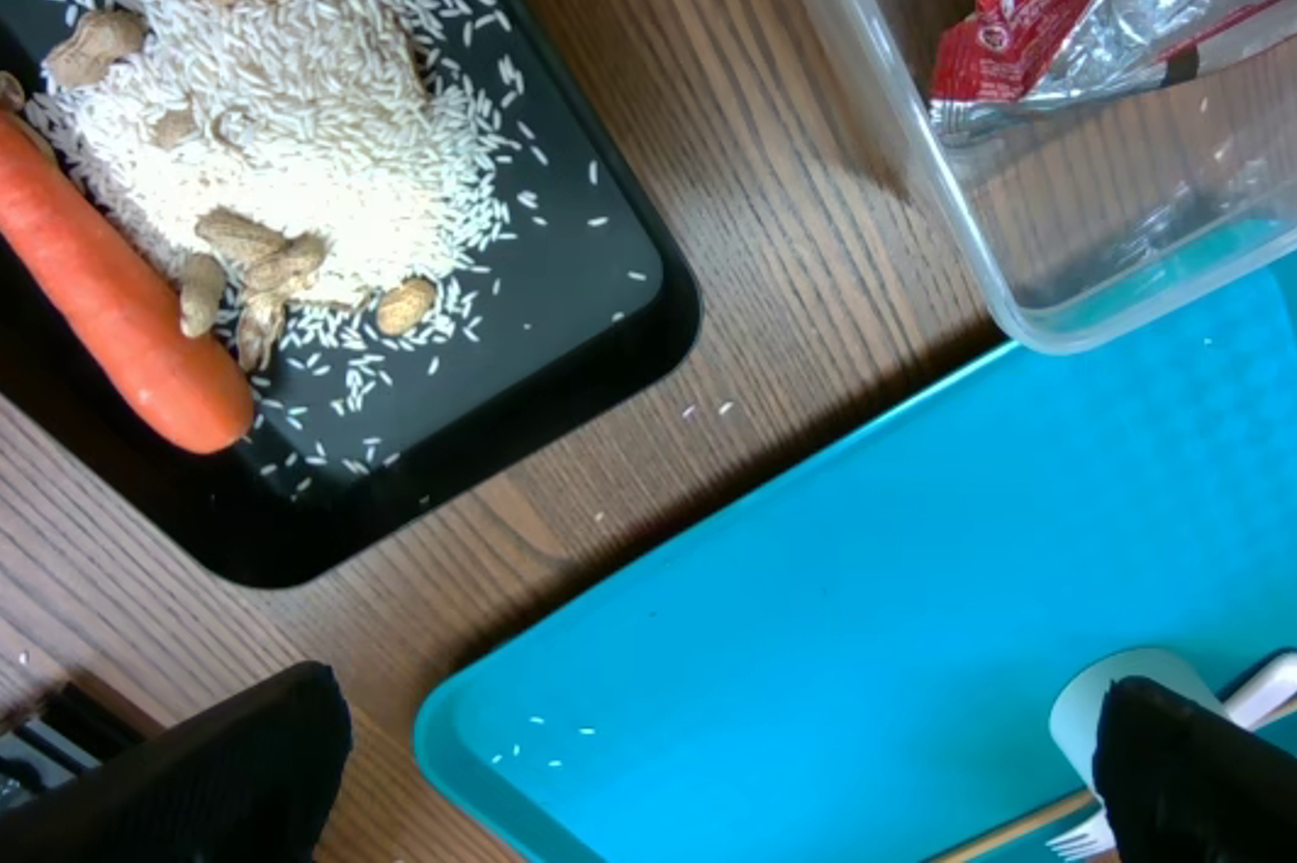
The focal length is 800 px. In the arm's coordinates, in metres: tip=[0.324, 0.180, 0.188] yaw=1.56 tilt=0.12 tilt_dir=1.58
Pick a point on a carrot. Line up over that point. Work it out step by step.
Carrot: at (176, 376)
Spot straight below the gripper: (652, 274)
Gap right in the picture ~ -0.146 m
Gap up in the picture ~ -0.021 m
Picture right, in the arm's axes = (cos(yaw), sin(yaw)) = (cos(1.56), sin(1.56)) = (0.011, 1.000)
Picture up, in the arm's axes = (-sin(yaw), cos(yaw)) = (-1.000, 0.011)
Move = gap right * picture right + gap up * picture up = -0.146 * (0.011, 1.000) + (-0.021) * (-1.000, 0.011) = (0.019, -0.146) m
Goal = tip + move = (0.324, 0.180) + (0.019, -0.146) = (0.343, 0.034) m
Distance to move = sqrt(0.019**2 + (-0.146)**2) = 0.147 m
Lined up already (within 0.02 m)? 0.147 >= 0.02, so no
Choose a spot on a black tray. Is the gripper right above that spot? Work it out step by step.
Black tray: at (522, 383)
Spot straight below the gripper: (652, 274)
Gap right in the picture ~ -0.047 m
Gap up in the picture ~ -0.039 m
Picture right, in the arm's axes = (cos(yaw), sin(yaw)) = (cos(1.56), sin(1.56)) = (0.011, 1.000)
Picture up, in the arm's axes = (-sin(yaw), cos(yaw)) = (-1.000, 0.011)
Move = gap right * picture right + gap up * picture up = -0.047 * (0.011, 1.000) + (-0.039) * (-1.000, 0.011) = (0.038, -0.047) m
Goal = tip + move = (0.324, 0.180) + (0.038, -0.047) = (0.362, 0.133) m
Distance to move = sqrt(0.038**2 + (-0.047)**2) = 0.060 m
Lined up (within 0.02 m)? 0.060 >= 0.02, so no
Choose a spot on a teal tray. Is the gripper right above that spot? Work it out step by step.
Teal tray: at (774, 703)
Spot straight below the gripper: (652, 274)
Gap right in the picture ~ 0.050 m
Gap up in the picture ~ -0.202 m
Picture right, in the arm's axes = (cos(yaw), sin(yaw)) = (cos(1.56), sin(1.56)) = (0.011, 1.000)
Picture up, in the arm's axes = (-sin(yaw), cos(yaw)) = (-1.000, 0.011)
Move = gap right * picture right + gap up * picture up = 0.050 * (0.011, 1.000) + (-0.202) * (-1.000, 0.011) = (0.203, 0.048) m
Goal = tip + move = (0.324, 0.180) + (0.203, 0.048) = (0.527, 0.228) m
Distance to move = sqrt(0.203**2 + 0.048**2) = 0.209 m
Lined up (within 0.02 m)? 0.209 >= 0.02, so no
